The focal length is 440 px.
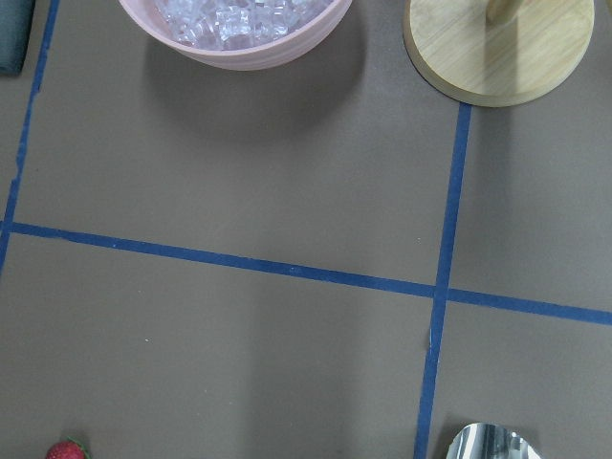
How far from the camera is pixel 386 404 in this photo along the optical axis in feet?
1.178

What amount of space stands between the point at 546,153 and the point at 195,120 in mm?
304

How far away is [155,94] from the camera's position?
41.4cm

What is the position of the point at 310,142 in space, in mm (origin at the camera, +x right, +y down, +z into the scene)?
(3, -75, 390)

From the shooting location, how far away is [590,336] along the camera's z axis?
344mm

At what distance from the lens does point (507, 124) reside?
14.50 inches

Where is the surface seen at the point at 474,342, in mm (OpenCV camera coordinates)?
(134, 92, 355)

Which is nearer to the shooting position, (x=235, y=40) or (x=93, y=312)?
(x=235, y=40)

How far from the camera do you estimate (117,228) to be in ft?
1.331

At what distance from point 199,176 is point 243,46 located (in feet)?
0.388

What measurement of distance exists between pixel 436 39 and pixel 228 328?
11.89 inches

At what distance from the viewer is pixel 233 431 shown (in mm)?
373

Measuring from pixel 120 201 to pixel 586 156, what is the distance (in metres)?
0.403

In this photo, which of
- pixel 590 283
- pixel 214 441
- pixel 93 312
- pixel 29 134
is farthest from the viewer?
pixel 29 134

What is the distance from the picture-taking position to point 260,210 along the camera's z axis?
0.389 m

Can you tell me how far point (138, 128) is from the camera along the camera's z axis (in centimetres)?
41.3

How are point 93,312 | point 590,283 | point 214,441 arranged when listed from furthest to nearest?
point 93,312, point 214,441, point 590,283

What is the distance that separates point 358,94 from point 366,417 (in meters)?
0.273

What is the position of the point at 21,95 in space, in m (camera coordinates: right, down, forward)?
(-0.281, -0.131, 0.433)

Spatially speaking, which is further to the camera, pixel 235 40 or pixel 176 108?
pixel 176 108

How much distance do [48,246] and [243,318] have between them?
0.654 feet

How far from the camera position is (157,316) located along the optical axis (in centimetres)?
39.2
